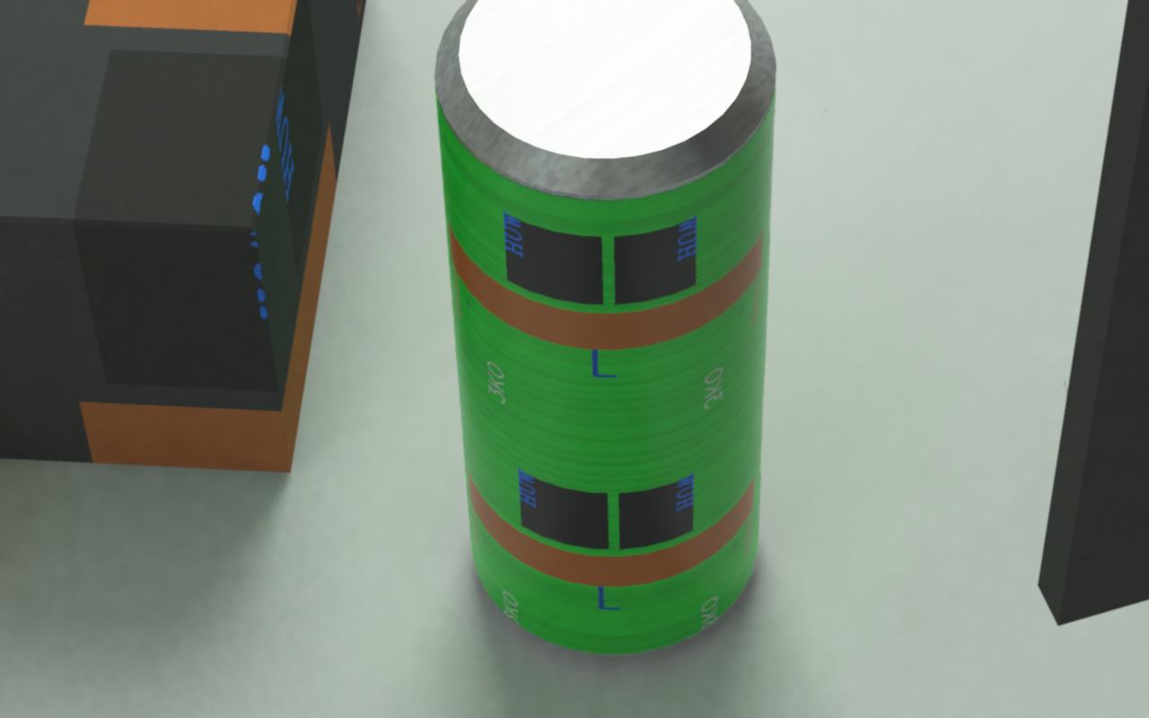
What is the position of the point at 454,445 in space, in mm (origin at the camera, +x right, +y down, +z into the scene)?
(-23, 16, 637)

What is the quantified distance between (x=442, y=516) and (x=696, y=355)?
103 millimetres

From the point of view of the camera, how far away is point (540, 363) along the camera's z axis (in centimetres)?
53.9

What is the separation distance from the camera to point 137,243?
0.58 metres

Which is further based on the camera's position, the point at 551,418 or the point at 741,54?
the point at 551,418

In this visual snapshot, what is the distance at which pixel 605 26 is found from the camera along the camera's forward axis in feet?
1.70

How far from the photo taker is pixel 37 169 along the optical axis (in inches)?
23.14

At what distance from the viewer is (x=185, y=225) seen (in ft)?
1.90

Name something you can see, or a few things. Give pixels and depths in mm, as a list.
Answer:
- can (609, 307): 524 mm

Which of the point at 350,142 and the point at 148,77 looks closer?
the point at 148,77

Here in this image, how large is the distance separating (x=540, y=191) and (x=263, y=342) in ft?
0.37

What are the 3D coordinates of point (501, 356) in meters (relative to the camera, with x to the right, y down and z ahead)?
(-0.012, 0.000, 0.545)

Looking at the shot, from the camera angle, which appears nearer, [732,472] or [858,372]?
[732,472]

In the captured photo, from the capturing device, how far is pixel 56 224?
581 mm

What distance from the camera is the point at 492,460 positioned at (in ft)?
1.88

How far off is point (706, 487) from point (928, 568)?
0.216 ft

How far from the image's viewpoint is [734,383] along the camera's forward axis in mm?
555

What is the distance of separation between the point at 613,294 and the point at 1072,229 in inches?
6.85
